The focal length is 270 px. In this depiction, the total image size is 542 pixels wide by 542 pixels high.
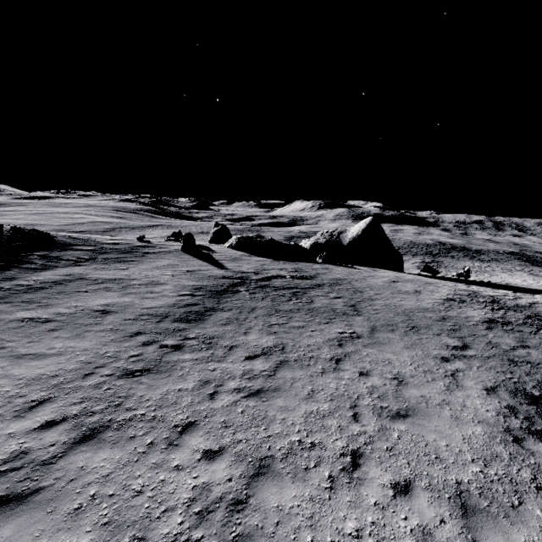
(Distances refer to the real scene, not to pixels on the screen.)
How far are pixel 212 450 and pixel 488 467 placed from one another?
21.0ft

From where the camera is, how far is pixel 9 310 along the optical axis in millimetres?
12555

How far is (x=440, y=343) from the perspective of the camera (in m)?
12.3

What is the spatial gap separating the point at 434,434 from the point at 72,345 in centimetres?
1217

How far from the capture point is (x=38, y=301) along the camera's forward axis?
44.8 feet

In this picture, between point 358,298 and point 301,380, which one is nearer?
point 301,380

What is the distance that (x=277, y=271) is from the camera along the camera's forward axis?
22578 mm

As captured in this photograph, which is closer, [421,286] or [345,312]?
[345,312]

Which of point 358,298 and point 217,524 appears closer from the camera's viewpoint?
point 217,524

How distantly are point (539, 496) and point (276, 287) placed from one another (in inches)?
566

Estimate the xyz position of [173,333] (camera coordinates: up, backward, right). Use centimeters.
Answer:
(-266, -1157, -418)

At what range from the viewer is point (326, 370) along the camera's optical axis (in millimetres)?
9656

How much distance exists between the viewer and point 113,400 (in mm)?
7594

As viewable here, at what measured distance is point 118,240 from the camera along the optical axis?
29.1 meters

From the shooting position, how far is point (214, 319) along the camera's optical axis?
518 inches

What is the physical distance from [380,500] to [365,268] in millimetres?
25138

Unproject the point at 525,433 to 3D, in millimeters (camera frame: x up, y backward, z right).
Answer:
(-4402, -7355, 6907)

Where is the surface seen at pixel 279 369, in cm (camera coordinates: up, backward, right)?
(-346, -952, 31)

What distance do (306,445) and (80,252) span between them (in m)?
23.5

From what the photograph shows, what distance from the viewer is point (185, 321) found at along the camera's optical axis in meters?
12.8

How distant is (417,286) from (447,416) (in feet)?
50.9

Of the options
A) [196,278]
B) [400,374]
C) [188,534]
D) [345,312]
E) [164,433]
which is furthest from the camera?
[196,278]

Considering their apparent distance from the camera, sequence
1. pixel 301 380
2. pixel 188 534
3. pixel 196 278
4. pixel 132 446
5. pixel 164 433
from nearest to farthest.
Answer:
pixel 188 534, pixel 132 446, pixel 164 433, pixel 301 380, pixel 196 278
